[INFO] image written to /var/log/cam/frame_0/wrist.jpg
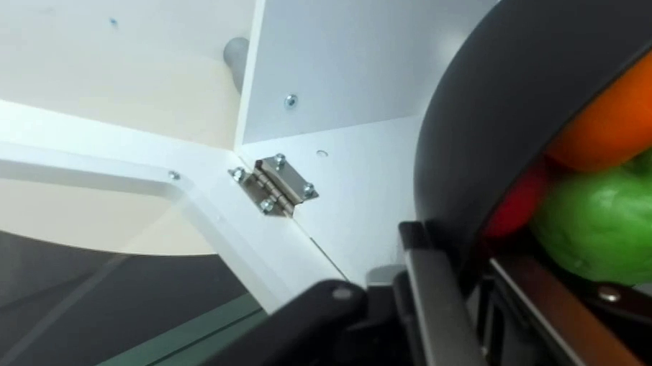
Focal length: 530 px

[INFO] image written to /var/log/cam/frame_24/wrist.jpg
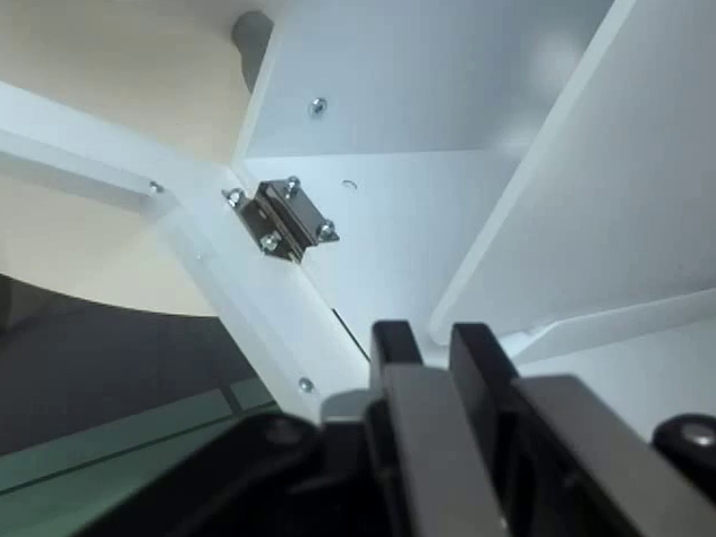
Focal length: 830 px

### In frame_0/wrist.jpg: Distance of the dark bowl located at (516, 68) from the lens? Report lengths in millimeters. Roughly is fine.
The dark bowl located at (516, 68) sits about 120 mm away.

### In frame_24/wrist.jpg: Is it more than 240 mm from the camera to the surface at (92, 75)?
yep

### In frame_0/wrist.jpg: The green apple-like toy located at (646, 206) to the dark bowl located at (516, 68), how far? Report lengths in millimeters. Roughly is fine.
Straight line: 60 mm.

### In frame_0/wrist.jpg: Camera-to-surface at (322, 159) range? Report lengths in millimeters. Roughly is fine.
The surface at (322, 159) sits about 355 mm away.

